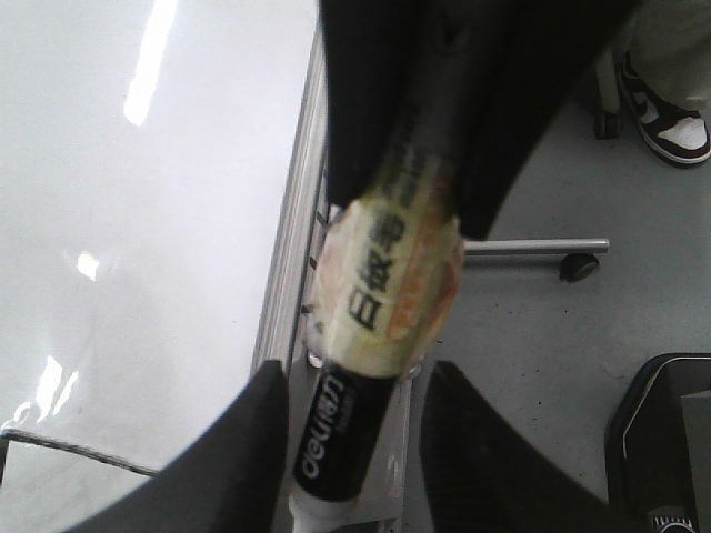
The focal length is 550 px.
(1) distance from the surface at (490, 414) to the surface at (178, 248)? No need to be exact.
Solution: approximately 20 cm
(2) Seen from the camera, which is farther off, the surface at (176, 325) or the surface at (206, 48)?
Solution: the surface at (206, 48)
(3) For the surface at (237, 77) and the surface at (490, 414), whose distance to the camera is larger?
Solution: the surface at (237, 77)
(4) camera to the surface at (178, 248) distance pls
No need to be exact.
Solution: approximately 26 cm
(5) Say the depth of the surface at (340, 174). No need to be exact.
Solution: approximately 9 cm
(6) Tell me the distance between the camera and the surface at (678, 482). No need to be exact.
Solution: approximately 75 cm
